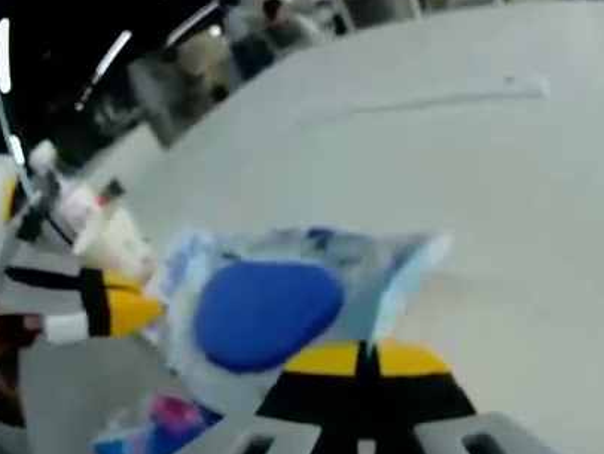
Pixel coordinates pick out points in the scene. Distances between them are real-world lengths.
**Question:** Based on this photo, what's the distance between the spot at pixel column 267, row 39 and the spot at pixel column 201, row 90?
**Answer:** about 2.44 m

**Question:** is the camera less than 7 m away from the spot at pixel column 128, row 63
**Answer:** yep

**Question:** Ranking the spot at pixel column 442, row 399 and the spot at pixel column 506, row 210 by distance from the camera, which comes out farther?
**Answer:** the spot at pixel column 506, row 210

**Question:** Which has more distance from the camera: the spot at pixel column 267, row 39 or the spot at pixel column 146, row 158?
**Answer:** the spot at pixel column 267, row 39

